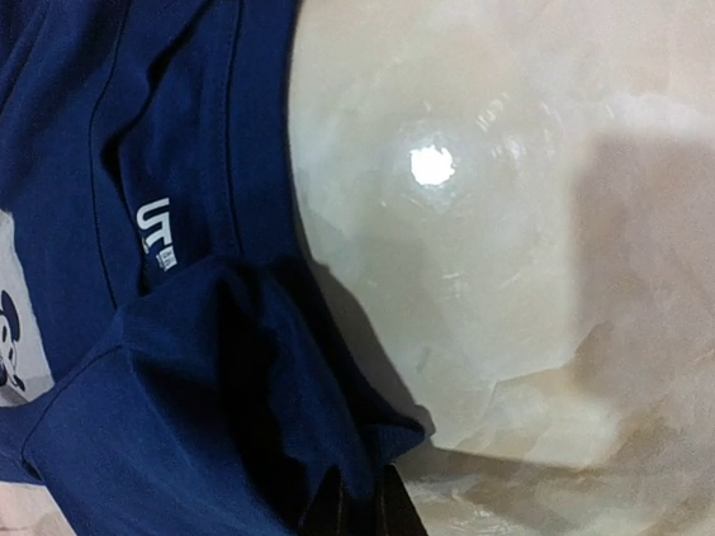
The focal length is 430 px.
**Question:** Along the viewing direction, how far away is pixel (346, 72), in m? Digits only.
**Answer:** 0.09

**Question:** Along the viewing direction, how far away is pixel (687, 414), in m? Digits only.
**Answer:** 0.07

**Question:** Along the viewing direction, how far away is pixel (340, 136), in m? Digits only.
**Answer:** 0.10

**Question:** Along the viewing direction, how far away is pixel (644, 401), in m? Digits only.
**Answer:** 0.08

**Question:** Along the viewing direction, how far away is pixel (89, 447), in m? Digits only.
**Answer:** 0.14

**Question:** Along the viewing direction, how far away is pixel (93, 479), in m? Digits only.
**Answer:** 0.15

